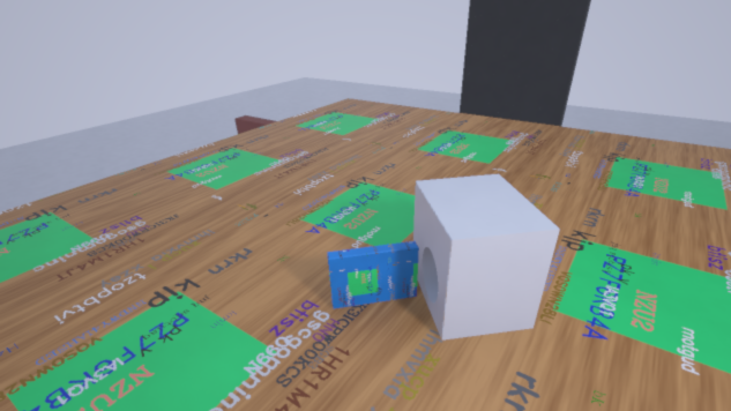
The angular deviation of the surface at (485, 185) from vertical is 90°.
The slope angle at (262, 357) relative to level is 0°.
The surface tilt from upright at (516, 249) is 0°.
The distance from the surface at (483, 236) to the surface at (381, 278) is 92 millimetres.
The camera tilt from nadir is 63°.
